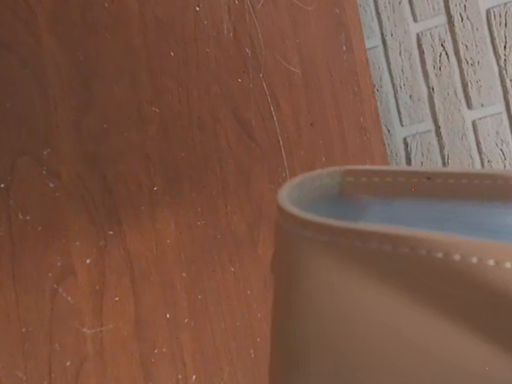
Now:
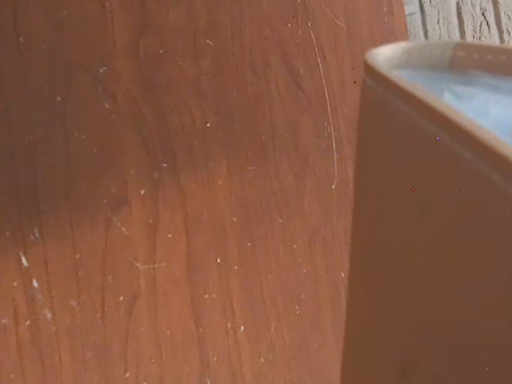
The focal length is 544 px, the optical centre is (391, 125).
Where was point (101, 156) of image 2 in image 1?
[45, 233]
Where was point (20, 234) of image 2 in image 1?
out of view
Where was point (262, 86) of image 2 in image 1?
[211, 142]
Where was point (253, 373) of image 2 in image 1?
out of view
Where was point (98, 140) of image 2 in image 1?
[42, 218]
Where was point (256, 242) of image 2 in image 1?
[207, 294]
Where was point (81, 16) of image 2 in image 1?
[24, 105]
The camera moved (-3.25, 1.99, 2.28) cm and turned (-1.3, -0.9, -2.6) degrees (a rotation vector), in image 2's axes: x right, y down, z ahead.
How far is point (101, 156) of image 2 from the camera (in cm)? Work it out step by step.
In image 1: (45, 233)
Lens distortion: small, but non-square pixels can throw off triangulation
Depth ≈ 21.5 cm
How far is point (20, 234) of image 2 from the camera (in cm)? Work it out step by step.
In image 1: out of view, so can't triangulate
Depth ≈ 18.0 cm
